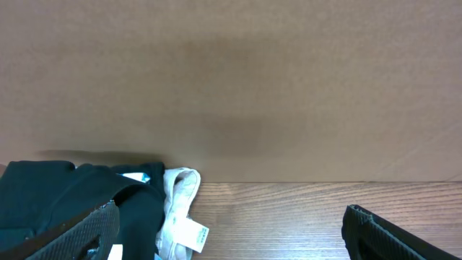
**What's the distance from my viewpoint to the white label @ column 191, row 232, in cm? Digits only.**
36.3

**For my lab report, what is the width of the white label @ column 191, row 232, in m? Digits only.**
0.050

